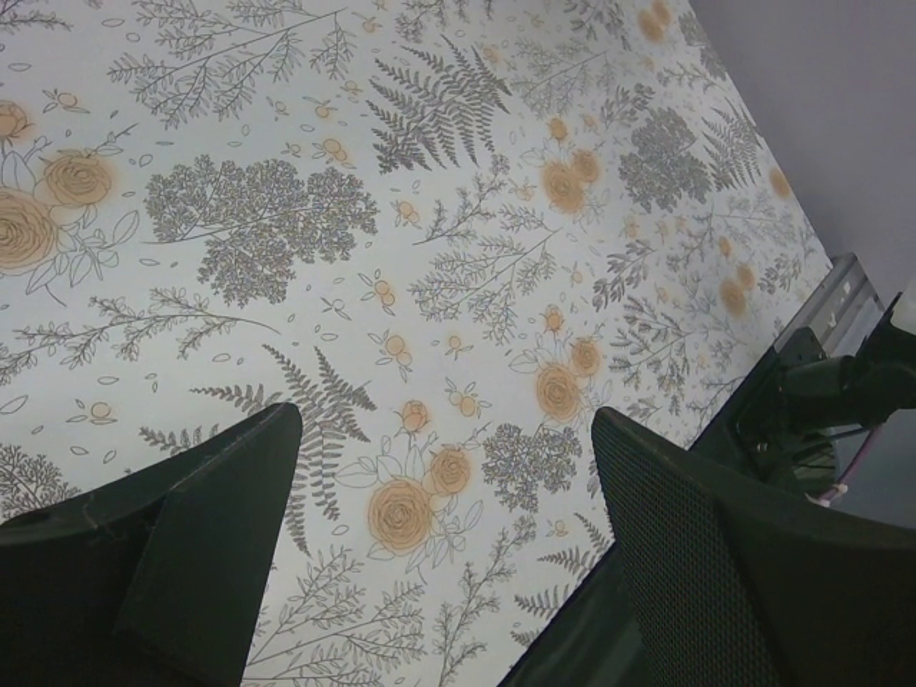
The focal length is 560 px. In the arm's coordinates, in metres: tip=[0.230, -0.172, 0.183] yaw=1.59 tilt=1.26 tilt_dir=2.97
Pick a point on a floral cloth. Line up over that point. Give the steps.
Floral cloth: at (452, 228)
Where the gripper would land: (272, 475)
Error right in the picture ≈ 0.102 m
Error up in the picture ≈ 0.172 m
Picture right, in the arm's axes = (cos(yaw), sin(yaw)) = (cos(1.59), sin(1.59)) = (-0.019, 1.000)
Picture up, in the arm's axes = (-sin(yaw), cos(yaw)) = (-1.000, -0.019)
Move = error right * picture right + error up * picture up = 0.102 * (-0.019, 1.000) + 0.172 * (-1.000, -0.019) = (-0.174, 0.099) m
Target = tip + move = (0.230, -0.172) + (-0.174, 0.099) = (0.056, -0.073) m
Length of the move = sqrt((-0.174)^2 + 0.099^2) = 0.200 m
Lined up already (within 0.02 m)? 0.200 >= 0.02, so no
